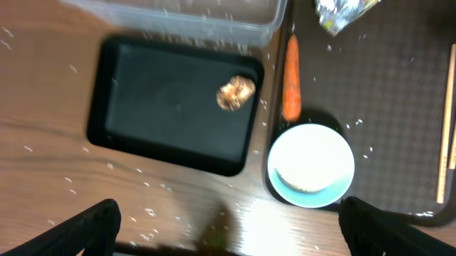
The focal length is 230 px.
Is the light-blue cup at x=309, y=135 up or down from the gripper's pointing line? The gripper should go down.
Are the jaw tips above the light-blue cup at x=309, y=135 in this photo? No.
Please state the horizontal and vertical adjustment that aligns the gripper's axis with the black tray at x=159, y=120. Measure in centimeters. In the tool frame, pointing the fingers straight at the black tray at x=159, y=120 calls for a shift of 12.2 cm to the left and 9.2 cm down.
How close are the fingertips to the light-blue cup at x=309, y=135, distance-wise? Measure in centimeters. Looks like 26.8 cm.
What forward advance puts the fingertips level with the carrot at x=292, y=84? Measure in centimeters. The carrot at x=292, y=84: 27.2 cm.
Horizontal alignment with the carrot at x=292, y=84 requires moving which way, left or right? Hmm, right.
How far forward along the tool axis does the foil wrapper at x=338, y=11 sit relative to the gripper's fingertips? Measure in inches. Around 12.6 in to go.
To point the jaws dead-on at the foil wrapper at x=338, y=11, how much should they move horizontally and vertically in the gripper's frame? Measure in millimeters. It's 164 mm to the right and 78 mm up in the gripper's frame.
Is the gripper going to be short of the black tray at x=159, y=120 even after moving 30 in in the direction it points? no
